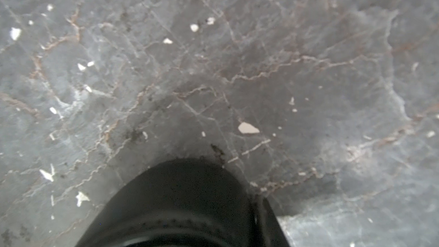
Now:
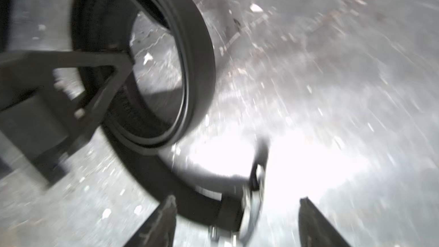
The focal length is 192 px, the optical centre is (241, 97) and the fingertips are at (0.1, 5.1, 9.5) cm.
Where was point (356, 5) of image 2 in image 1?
[434, 121]
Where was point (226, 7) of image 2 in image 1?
[197, 127]
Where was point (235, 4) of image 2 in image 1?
[210, 123]
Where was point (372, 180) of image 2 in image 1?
out of view
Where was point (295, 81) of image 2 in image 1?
[329, 236]
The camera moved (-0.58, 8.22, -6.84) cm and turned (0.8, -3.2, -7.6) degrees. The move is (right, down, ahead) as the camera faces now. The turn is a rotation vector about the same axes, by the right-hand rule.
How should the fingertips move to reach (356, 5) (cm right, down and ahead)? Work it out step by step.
In image 1: (434, 121)
Lens distortion: small
Corrected for the turn = (434, 121) rotated by (-0.8, 3.2, 7.6) degrees = (452, 153)
Parallax in y = 153 - 5 = 148 px
Pixels from centre = 153 - 97 = 56 px
Depth = (focal length * move down - pixels from centre * move ahead) / parallax = (192 * 8.22 - 56 * (-6.84)) / 148 = (1578.24 - (-383.04)) / 148 = 1961.28 / 148 = 13.3 cm
Right of the camera: about 8.1 cm
Down from the camera: about -5.9 cm
From the fingertips = (right, down, depth) - fingertips = (8.1, -5.9, 13.3) - (0.1, 5.1, 9.5) = (8.0, -11.0, 3.8) cm
Between the fingers? no
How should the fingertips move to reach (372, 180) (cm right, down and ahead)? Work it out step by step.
In image 1: out of view, so can't triangulate
Estimated depth: about 16.0 cm
Right of the camera: about 11.0 cm
Down from the camera: about 6.5 cm
From the fingertips = (right, down, depth) - fingertips = (11.0, 6.5, 16.0) - (0.1, 5.1, 9.5) = (10.9, 1.4, 6.5) cm
Between the fingers? no
